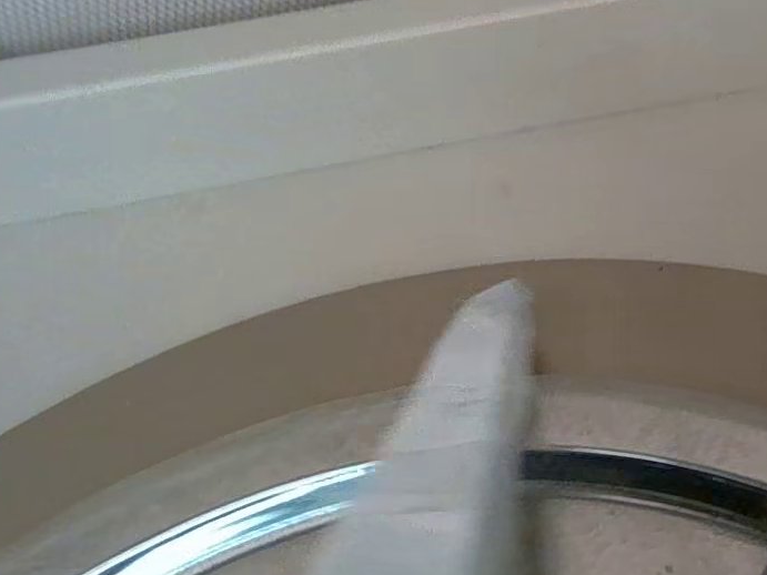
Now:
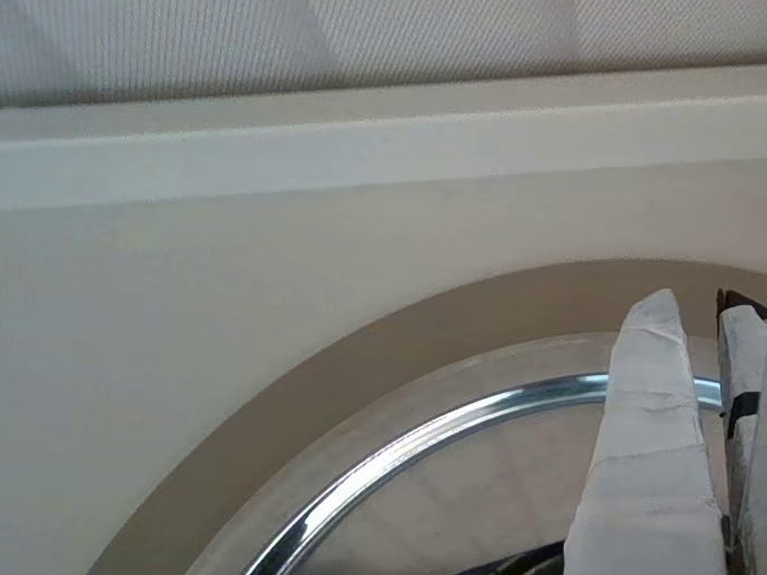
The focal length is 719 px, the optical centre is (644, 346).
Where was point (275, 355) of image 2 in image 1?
out of view
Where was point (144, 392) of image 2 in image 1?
out of view
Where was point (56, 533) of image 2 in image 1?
out of view
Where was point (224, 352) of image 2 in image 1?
out of view
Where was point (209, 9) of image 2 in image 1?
out of view
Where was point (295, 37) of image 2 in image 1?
out of view
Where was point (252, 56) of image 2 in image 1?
out of view
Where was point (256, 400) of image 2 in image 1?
out of view
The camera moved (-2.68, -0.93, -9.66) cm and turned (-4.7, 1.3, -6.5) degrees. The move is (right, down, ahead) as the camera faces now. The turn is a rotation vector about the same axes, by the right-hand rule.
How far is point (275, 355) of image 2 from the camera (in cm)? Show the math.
Same point in image 1: out of view, so can't triangulate
Depth ≈ 21.6 cm
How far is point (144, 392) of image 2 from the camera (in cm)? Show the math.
Same point in image 1: out of view, so can't triangulate
Depth ≈ 21.1 cm
